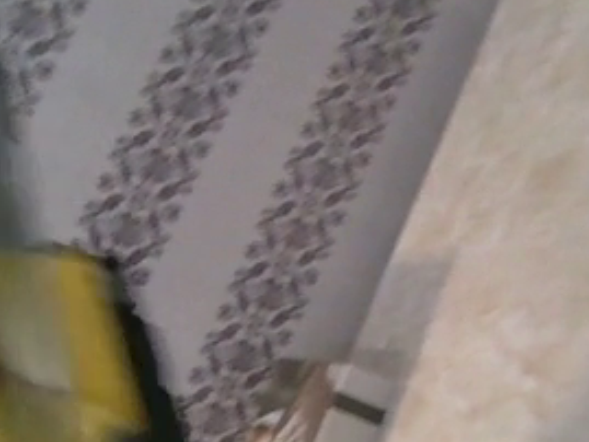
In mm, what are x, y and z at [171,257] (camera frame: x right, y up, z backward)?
(-100, -32, -757)

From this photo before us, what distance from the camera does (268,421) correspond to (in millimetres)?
707

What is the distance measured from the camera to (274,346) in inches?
30.47

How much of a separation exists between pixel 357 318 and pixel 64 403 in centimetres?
62.1

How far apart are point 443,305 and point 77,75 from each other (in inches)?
14.04

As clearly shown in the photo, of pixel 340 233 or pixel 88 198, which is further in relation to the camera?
pixel 340 233

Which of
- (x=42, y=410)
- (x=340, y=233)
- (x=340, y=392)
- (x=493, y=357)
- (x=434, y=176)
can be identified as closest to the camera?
(x=42, y=410)

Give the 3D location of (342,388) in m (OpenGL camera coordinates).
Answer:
(0.034, -0.117, -0.600)

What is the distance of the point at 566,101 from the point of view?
0.564 meters

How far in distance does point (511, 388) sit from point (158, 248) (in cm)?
37.8

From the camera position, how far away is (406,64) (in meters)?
0.820

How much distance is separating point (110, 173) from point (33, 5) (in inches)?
5.54

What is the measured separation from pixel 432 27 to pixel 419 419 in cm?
42.0

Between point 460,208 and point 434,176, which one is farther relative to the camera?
point 434,176

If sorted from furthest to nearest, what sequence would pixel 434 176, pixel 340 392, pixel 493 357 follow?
pixel 434 176, pixel 340 392, pixel 493 357

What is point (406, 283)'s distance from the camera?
0.682m

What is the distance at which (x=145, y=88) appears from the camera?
0.759m

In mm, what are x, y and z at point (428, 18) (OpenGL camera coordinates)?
(127, 191, -827)

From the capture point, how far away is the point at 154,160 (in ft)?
2.487

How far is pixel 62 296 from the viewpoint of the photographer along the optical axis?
0.156m

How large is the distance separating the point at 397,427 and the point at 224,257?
0.833ft

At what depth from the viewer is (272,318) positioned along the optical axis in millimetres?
775
